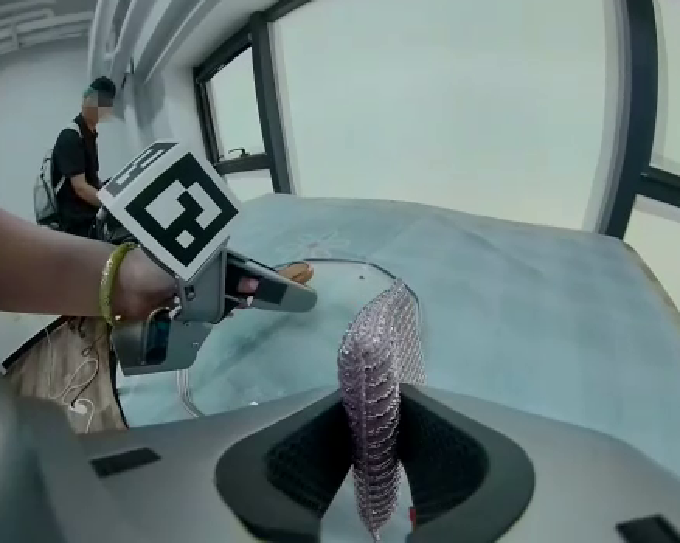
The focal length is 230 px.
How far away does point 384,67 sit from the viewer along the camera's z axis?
2.630 feet

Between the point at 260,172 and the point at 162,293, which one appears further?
the point at 260,172

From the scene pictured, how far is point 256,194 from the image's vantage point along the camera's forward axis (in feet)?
5.729

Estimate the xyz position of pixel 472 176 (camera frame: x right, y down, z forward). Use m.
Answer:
(0.527, -0.392, 0.808)

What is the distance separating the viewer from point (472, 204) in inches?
33.94

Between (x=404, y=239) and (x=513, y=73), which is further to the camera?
(x=513, y=73)

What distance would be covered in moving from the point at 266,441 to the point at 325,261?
1.241ft

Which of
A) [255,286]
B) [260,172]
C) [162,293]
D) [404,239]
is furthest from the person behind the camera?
[260,172]

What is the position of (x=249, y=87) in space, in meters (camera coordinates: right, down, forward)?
(-0.640, -1.204, 1.293)

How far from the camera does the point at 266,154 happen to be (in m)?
1.442

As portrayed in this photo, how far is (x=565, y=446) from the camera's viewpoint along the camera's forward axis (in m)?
0.035

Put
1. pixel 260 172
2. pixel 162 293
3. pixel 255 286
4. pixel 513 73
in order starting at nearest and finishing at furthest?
pixel 162 293 < pixel 255 286 < pixel 513 73 < pixel 260 172

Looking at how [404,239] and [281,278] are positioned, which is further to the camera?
[404,239]

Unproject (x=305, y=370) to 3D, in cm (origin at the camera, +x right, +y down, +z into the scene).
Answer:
(-3.8, 10.1, 23.3)

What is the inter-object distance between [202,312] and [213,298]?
0.014 meters

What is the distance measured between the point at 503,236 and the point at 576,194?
0.567 meters

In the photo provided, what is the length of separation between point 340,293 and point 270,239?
30.9cm

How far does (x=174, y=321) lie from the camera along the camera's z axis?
165 mm

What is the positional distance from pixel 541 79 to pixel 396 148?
644mm

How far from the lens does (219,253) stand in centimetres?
15.7

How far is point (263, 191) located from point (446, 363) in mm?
1751

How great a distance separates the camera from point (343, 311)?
304 millimetres

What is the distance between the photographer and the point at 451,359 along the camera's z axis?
212 millimetres
